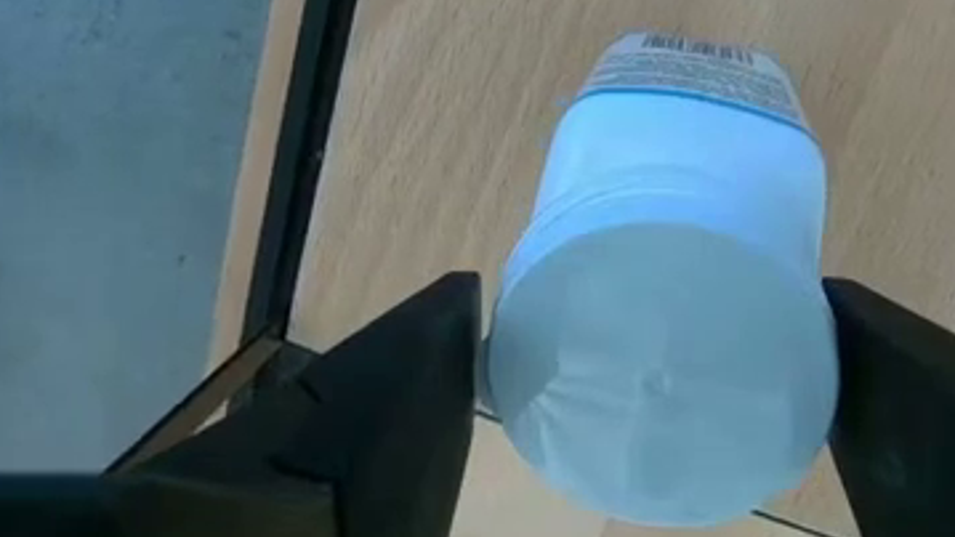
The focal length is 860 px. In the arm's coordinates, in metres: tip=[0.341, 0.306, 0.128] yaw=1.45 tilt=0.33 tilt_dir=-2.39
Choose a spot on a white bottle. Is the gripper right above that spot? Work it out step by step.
White bottle: pixel (663, 354)
Where the gripper would land: (653, 318)
Error right in the image ≈ 0.005 m
Error up in the image ≈ 0.003 m
Image right, in the arm's axes = (cos(yaw), sin(yaw)) = (cos(1.45), sin(1.45)) = (0.121, 0.993)
Image up, in the arm's axes = (-sin(yaw), cos(yaw)) = (-0.993, 0.121)
Move = error right × image right + error up × image up = 0.005 × (0.121, 0.993) + 0.003 × (-0.993, 0.121) = (-0.002, 0.005) m
Goal = tip + move = (0.341, 0.306) + (-0.002, 0.005) = (0.339, 0.311) m
Distance to move = √((-0.002)² + 0.005²) = 0.005 m
Lined up (within 0.02 m)? 0.005 < 0.02, so yes
